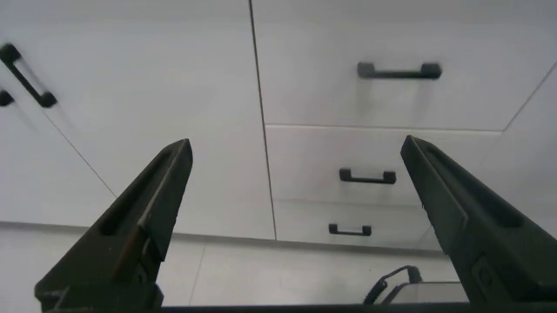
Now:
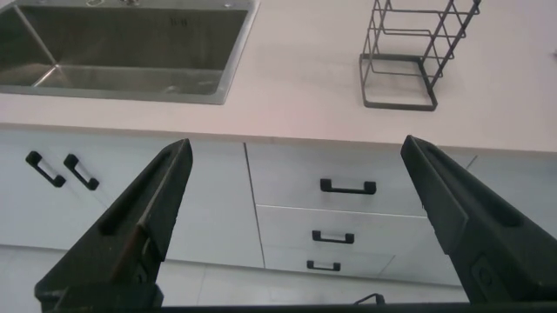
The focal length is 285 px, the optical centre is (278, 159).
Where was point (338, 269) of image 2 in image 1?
[368, 233]
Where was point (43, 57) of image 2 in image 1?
out of view
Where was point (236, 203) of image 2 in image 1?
[238, 118]
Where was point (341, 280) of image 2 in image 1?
[370, 255]
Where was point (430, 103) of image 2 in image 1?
out of view
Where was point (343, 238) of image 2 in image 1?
[381, 177]
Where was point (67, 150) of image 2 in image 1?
out of view
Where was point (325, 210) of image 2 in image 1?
[362, 123]
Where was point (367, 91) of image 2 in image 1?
out of view
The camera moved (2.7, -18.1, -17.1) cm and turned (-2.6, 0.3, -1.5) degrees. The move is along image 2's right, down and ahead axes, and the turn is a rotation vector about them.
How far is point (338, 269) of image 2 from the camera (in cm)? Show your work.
In image 1: (368, 233)
Lens distortion: small
Corrected for the turn = (368, 233) rotated by (2.6, -0.3, 1.5) degrees = (364, 222)
Shift in y = 222 - 269 = -47 px
Pixels from centre = 222 - 159 = 63 px
Depth = (focal length * move down - pixels from centre * move ahead) / shift = (285 * (-18.1) - 63 * (-17.1)) / (-47) = (-5158.5 - (-1077.3)) / (-47) = -4081.2 / (-47) = 86.8 cm
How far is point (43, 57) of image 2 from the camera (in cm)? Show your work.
In image 1: out of view, so can't triangulate
Estimated depth ≈ 83.1 cm
